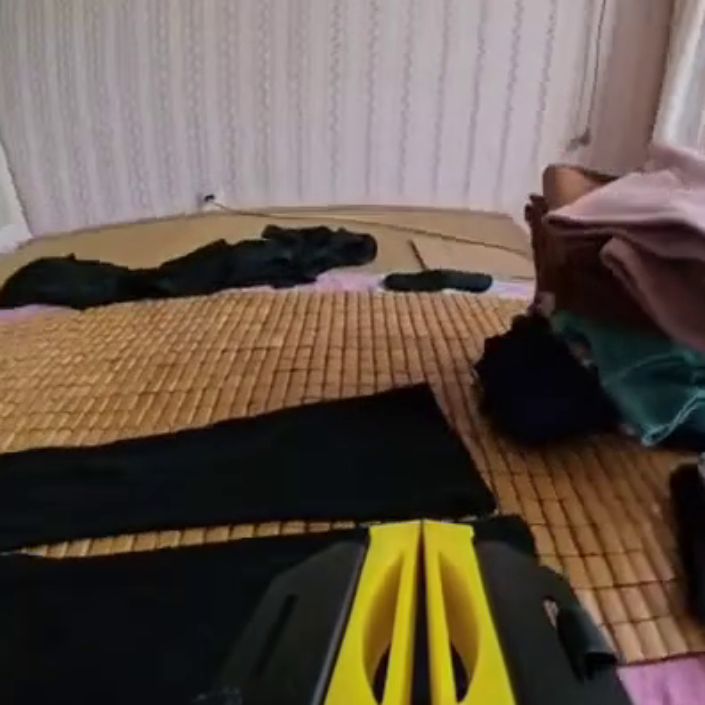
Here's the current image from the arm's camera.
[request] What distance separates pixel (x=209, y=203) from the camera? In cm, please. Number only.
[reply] 202.3
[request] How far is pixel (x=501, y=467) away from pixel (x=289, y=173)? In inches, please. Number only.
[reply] 68.8
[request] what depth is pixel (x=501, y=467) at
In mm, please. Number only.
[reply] 538
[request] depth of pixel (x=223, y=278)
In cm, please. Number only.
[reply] 109.9
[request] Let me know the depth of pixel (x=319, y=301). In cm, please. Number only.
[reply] 102.2
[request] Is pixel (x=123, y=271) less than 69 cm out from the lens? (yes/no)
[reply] no
